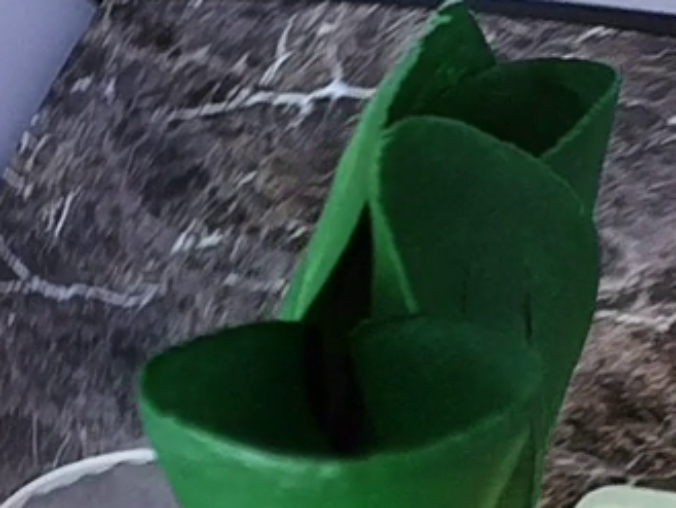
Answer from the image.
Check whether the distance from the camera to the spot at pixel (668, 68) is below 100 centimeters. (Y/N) Y.
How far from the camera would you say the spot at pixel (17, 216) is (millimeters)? It's about 638 millimeters away.
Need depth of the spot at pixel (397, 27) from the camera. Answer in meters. Roughly 0.53 meters.
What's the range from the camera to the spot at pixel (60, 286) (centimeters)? Roughly 58 centimeters.
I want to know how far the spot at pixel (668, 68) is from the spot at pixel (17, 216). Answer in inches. Roughly 23 inches in a straight line.
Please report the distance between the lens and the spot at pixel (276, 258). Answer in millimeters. 495 millimeters or so.
